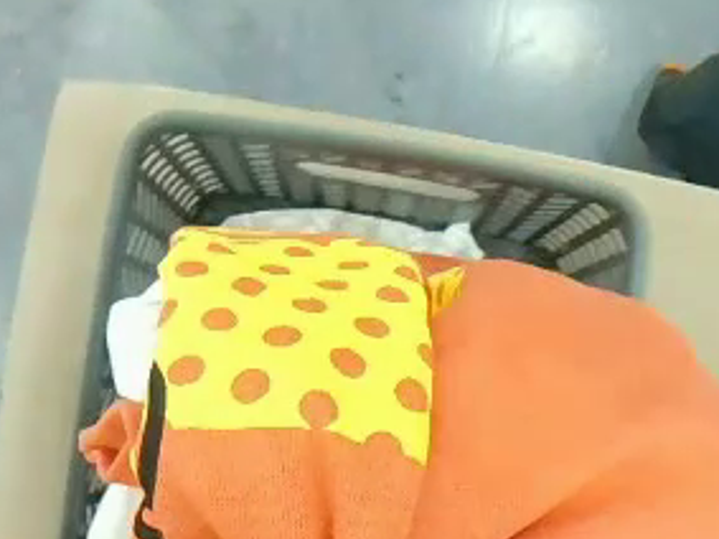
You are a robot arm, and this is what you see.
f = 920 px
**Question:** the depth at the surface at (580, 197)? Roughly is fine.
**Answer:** 379 millimeters

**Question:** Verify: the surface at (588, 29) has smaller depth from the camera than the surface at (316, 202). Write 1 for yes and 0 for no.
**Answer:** 0

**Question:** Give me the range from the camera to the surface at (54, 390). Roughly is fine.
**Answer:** 485 millimeters

